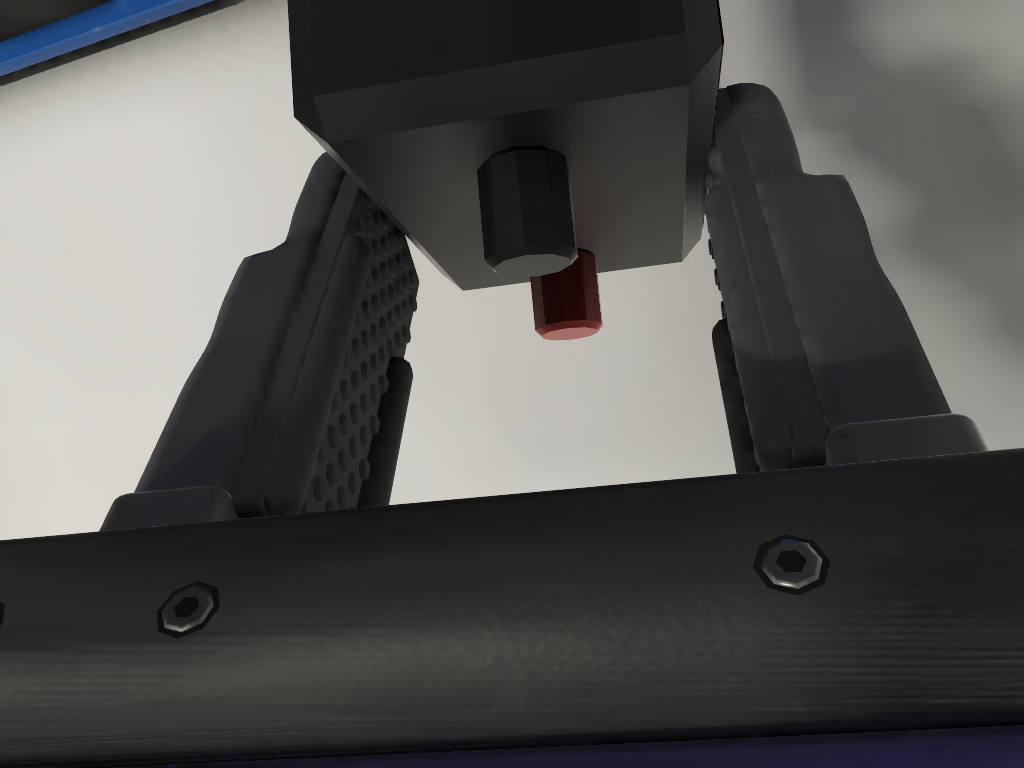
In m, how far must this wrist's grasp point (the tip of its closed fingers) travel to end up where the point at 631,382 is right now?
0.17

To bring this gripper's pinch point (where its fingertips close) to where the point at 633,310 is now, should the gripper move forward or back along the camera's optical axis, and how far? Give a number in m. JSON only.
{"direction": "forward", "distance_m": 0.170}

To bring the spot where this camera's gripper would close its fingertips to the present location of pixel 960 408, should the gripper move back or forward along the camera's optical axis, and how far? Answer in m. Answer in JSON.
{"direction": "forward", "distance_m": 0.127}

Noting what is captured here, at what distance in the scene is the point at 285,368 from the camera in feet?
0.34

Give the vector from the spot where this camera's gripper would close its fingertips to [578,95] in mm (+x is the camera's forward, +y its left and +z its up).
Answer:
(-47, -1, 1)

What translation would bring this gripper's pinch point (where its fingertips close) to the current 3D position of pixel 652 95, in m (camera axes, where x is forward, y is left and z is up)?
(-0.047, -0.010, 0.001)

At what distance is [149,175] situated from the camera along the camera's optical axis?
417 millimetres

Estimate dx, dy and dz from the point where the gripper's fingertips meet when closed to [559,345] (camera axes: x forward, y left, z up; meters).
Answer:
(0.180, -0.011, -0.017)

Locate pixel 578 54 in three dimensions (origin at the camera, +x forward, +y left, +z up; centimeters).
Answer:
(10.0, -0.7, 3.6)

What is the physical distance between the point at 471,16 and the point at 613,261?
71 millimetres

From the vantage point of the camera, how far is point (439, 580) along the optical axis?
6.5 centimetres

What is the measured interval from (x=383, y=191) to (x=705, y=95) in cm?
4.4

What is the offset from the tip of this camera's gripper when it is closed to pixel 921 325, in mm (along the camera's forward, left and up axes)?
(134, -121, -13)

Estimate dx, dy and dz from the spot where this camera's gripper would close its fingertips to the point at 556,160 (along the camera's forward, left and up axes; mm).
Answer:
(-36, 1, -3)

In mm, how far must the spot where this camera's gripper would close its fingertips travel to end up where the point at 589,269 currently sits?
15

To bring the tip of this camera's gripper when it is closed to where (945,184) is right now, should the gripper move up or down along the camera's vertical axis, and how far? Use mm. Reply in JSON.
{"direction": "up", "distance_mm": 31}

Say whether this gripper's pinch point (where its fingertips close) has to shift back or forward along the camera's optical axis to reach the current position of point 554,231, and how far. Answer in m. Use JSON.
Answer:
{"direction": "back", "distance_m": 0.039}

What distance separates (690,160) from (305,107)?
0.169 ft

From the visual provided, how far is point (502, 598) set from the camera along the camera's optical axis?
6.3cm

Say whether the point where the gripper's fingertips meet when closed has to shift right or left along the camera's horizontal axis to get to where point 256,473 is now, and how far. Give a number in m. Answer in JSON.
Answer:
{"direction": "left", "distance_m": 0.032}
